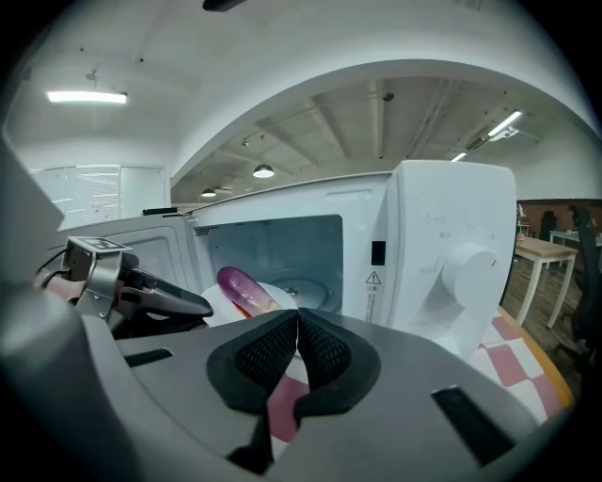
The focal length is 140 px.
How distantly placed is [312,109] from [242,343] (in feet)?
11.48

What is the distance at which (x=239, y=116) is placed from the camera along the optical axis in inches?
49.37

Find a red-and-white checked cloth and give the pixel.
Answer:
(527,358)

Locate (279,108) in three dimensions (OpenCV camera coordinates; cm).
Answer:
(-21.3, -139.5, 121.3)

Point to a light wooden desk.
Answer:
[541, 249]

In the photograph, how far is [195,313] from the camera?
0.13 metres

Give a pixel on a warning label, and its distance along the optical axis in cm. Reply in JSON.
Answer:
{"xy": [373, 280], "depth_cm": 12.1}

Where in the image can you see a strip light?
[87, 97]

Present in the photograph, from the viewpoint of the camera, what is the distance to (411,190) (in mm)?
72

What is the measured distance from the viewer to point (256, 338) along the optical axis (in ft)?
0.21

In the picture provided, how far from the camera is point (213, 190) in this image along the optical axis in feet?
13.96

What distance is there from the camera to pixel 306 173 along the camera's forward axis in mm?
5042

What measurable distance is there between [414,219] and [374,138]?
4530 millimetres

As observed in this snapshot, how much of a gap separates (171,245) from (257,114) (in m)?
1.76

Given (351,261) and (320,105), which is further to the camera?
(320,105)

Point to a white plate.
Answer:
[283, 300]

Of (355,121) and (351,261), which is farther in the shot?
(355,121)

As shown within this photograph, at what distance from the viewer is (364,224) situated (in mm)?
118

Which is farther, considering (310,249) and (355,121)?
(355,121)

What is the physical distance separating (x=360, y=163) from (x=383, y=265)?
208.51 inches

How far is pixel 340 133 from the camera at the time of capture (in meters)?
3.08

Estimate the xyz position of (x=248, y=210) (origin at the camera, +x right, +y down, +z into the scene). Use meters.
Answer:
(-0.064, -0.035, 0.173)
